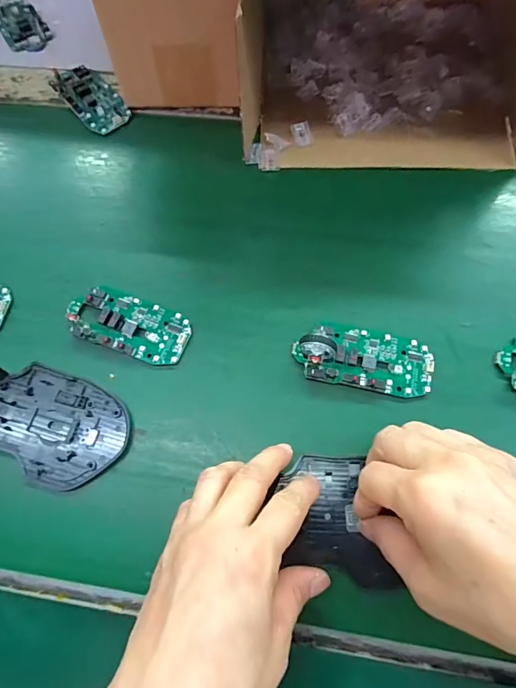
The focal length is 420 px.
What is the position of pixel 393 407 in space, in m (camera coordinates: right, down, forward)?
(0.097, 0.046, 0.299)

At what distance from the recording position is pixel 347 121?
373mm

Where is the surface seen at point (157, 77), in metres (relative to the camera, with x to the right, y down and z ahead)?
(-0.090, -0.238, 0.373)

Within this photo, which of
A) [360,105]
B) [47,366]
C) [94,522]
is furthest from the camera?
[360,105]

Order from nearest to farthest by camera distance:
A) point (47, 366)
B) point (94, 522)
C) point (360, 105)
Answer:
point (94, 522)
point (47, 366)
point (360, 105)

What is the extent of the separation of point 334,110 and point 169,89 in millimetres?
152

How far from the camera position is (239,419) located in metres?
0.298

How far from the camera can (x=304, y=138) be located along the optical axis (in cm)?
37.2

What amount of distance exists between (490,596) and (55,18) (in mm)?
628

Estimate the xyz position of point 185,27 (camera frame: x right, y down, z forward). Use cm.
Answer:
(-6.1, -26.7, 35.3)

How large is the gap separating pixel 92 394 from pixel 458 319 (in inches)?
11.02

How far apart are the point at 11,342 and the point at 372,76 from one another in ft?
1.317

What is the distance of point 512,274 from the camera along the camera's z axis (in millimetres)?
333

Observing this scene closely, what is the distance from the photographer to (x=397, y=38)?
422 millimetres

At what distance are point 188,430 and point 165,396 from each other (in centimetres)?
3.1

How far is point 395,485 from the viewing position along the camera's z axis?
203 millimetres

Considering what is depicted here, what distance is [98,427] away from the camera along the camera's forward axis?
0.298 m

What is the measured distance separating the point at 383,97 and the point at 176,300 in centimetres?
27.2

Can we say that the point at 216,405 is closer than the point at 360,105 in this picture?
Yes

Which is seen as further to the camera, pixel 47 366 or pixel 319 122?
pixel 319 122

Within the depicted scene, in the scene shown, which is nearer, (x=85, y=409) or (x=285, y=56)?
(x=85, y=409)

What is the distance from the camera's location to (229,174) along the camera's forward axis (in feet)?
1.208

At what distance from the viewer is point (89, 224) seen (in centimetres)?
36.1
